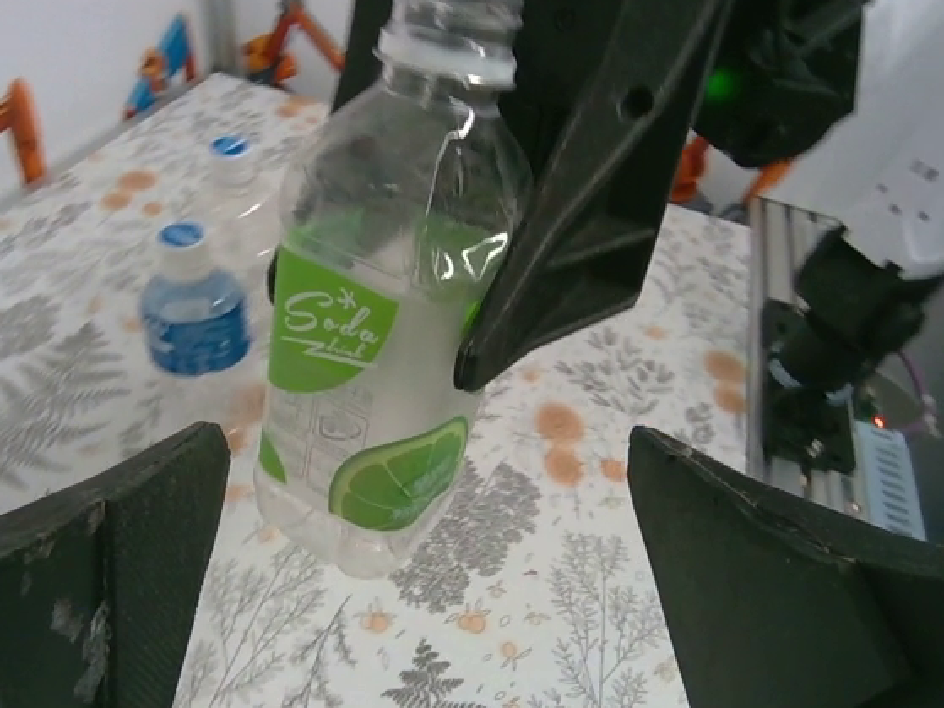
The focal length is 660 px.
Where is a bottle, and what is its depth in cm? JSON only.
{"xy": [404, 196], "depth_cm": 14.6}
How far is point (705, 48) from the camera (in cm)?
16.4
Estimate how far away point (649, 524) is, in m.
0.13
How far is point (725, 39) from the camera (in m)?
0.26
